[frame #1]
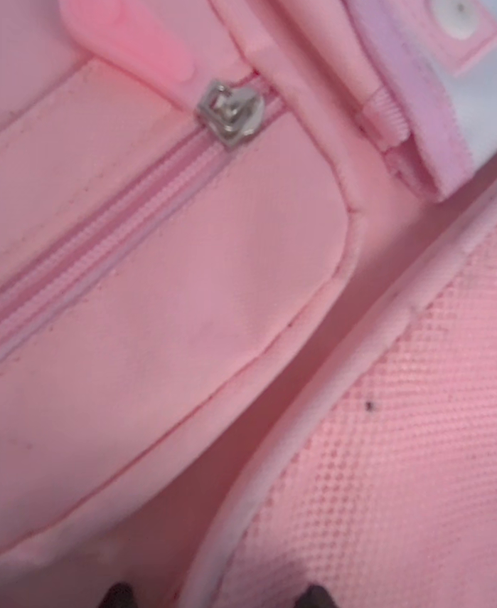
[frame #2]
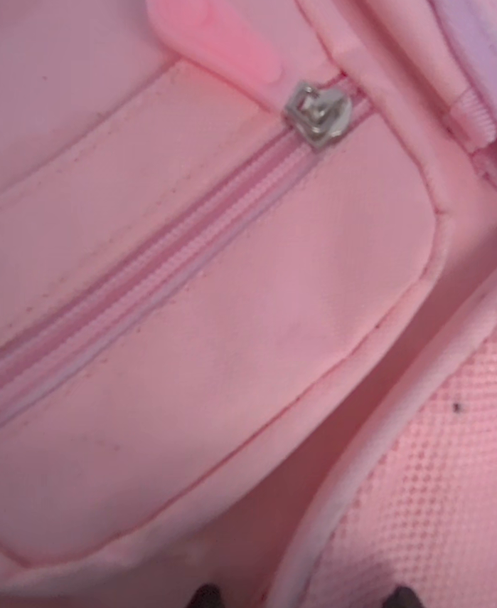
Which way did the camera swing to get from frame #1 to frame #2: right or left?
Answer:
left
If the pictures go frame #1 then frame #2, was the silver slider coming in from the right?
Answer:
no
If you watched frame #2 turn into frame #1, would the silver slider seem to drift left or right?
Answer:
left
